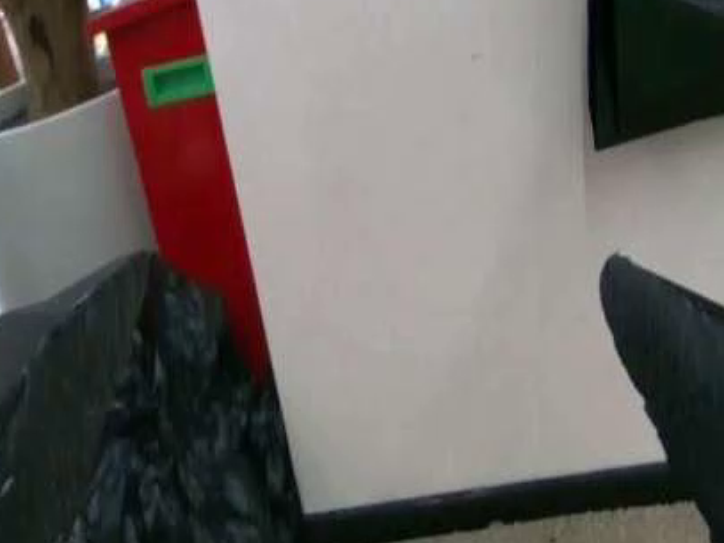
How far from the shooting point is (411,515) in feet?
2.676

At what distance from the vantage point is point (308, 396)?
2.459 ft

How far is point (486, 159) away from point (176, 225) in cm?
43.2

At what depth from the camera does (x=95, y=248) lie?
828 millimetres

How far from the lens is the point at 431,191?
653mm

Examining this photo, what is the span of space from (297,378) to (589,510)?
1.390 feet

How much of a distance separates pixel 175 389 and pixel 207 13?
13.31 inches

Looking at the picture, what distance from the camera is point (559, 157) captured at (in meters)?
0.640

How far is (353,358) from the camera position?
2.392 feet

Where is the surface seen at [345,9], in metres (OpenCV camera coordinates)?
(-0.017, -0.199, 0.583)

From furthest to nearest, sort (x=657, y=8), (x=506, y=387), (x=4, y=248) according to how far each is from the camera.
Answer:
(x=4, y=248)
(x=506, y=387)
(x=657, y=8)

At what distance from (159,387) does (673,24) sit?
61.5 cm

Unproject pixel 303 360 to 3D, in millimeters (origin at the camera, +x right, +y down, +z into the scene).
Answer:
(-75, 84, 730)

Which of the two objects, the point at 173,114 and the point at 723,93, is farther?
the point at 173,114

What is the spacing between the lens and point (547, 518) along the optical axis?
81.2 centimetres

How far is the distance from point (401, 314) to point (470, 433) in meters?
0.168

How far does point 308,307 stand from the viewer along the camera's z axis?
0.704 metres

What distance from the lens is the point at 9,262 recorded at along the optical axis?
2.808ft

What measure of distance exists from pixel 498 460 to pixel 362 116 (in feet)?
1.314

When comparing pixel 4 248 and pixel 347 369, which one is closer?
pixel 347 369

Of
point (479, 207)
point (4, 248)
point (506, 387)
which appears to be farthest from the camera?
point (4, 248)

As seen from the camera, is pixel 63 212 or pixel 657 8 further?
pixel 63 212

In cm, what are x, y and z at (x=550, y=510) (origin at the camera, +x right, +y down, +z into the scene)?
(25.8, 24.6, 80.8)
